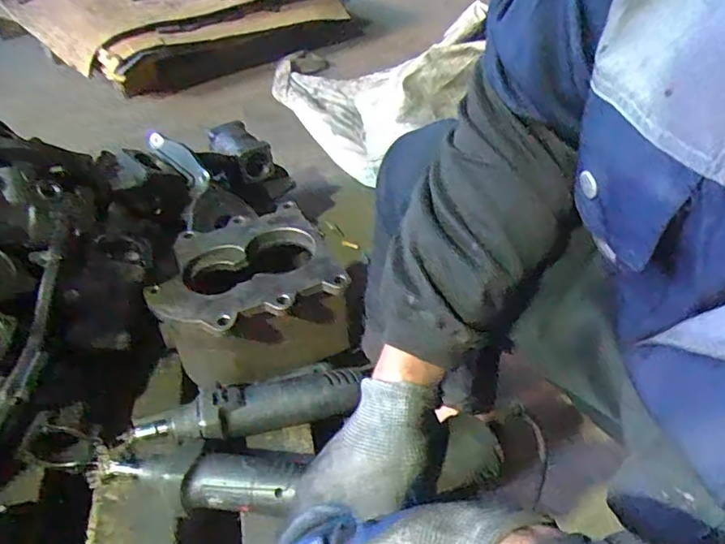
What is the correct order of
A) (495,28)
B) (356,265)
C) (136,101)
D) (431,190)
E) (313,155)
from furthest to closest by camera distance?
(136,101), (313,155), (356,265), (431,190), (495,28)

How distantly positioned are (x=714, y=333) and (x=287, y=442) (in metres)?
0.533

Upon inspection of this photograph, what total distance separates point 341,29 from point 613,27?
81.74 inches

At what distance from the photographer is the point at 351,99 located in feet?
5.396

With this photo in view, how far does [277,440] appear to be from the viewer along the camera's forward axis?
0.662 metres

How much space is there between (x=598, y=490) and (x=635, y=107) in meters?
0.603

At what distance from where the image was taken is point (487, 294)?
1.222 feet

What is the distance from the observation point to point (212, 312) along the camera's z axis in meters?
0.623

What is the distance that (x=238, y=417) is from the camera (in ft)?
2.099

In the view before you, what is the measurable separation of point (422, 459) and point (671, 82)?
0.251 m

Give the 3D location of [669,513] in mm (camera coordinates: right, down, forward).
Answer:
(182, 143, 321)

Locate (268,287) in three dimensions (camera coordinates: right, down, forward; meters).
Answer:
(-0.113, 0.018, 0.651)

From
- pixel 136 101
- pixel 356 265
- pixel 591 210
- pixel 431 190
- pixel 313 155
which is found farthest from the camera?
pixel 136 101

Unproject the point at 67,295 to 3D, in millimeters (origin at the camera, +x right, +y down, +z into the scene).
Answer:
(-336, 26, 617)

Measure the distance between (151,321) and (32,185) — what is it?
23.9cm

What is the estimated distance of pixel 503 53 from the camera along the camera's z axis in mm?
335

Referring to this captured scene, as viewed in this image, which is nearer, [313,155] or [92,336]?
[92,336]

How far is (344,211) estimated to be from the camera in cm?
121.5

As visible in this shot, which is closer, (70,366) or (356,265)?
(70,366)

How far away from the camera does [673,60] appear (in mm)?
209

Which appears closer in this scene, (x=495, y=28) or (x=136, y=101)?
(x=495, y=28)

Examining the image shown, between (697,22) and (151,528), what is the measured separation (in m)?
0.640

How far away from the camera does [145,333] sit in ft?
2.282
